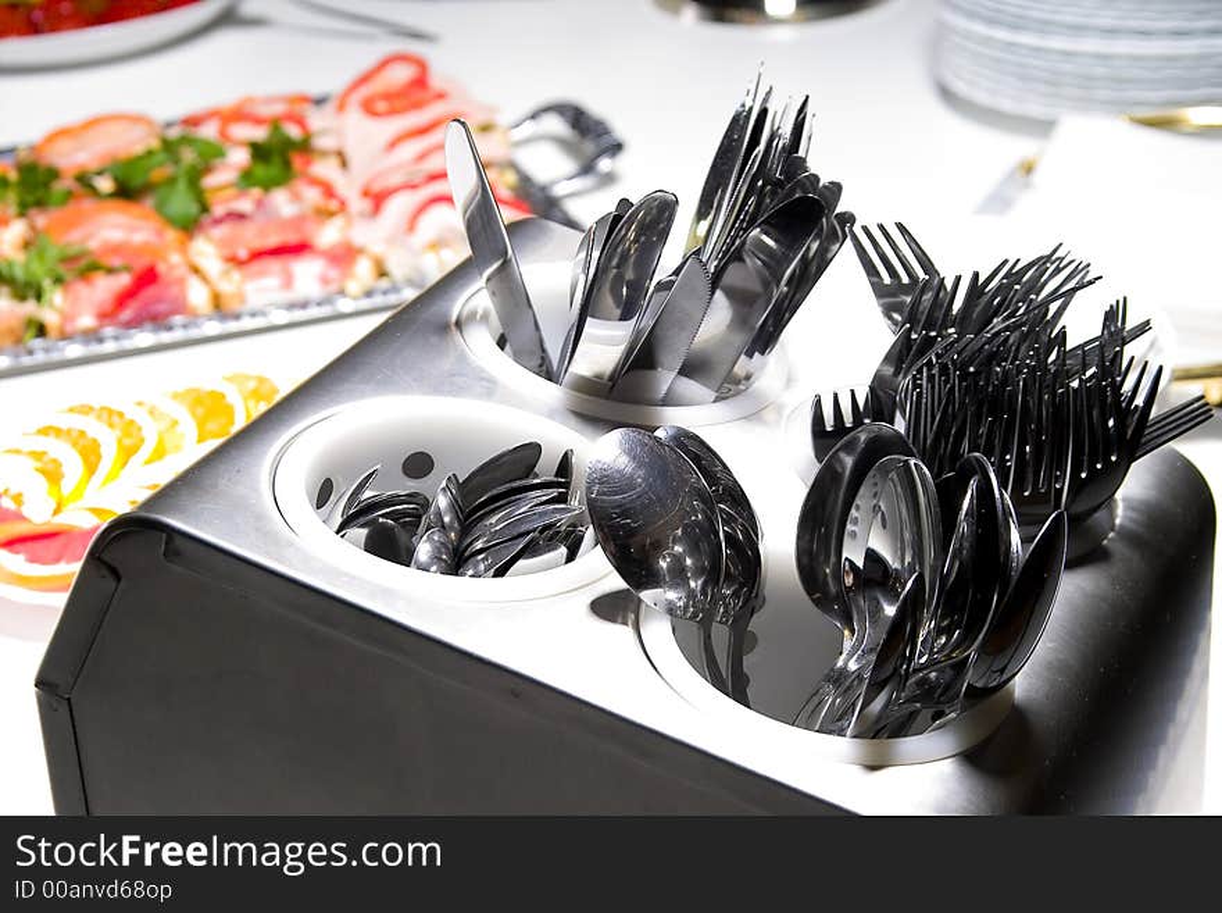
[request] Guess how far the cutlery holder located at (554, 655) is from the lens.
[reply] about 661 millimetres
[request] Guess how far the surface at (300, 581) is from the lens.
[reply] about 681 millimetres
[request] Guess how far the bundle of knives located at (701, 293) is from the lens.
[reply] about 750 millimetres
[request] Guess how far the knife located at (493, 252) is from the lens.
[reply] about 791 millimetres
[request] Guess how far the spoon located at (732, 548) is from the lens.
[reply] about 688 millimetres
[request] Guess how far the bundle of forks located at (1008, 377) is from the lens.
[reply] about 704 millimetres
